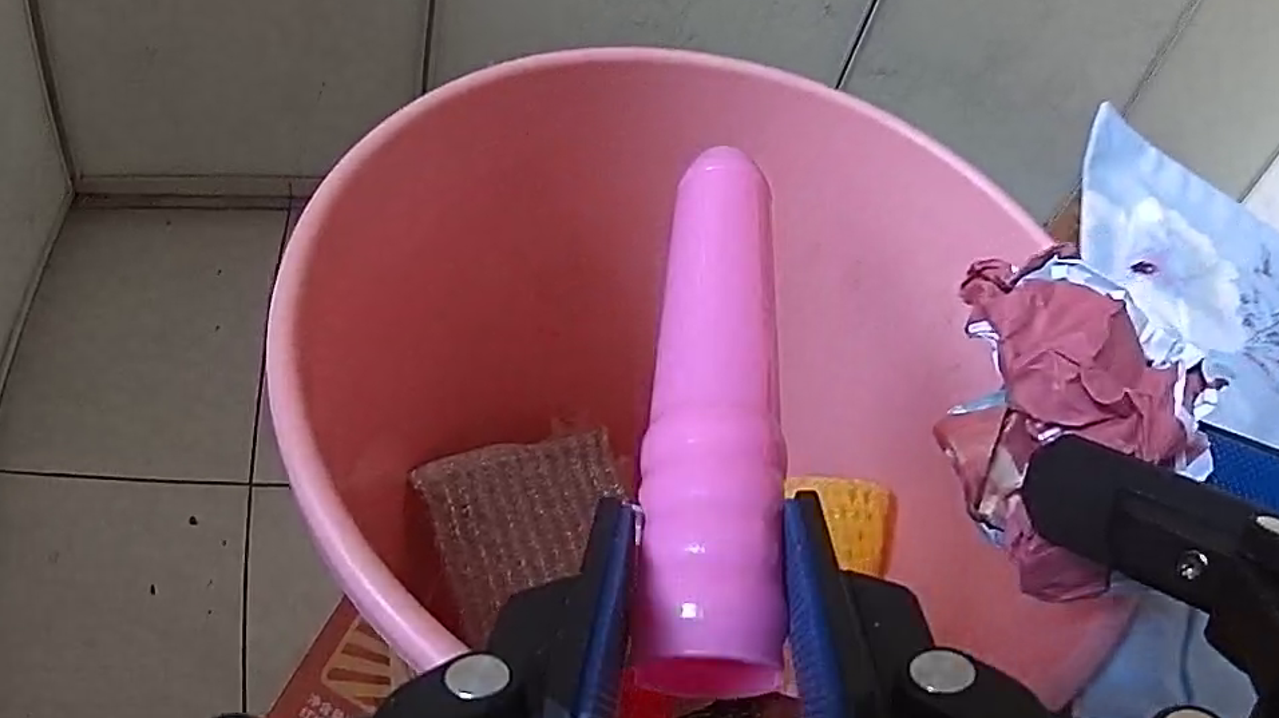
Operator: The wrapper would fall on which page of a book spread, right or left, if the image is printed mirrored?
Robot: Left
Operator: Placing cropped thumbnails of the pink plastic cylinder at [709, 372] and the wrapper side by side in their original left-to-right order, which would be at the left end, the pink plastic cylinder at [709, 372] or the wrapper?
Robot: The pink plastic cylinder
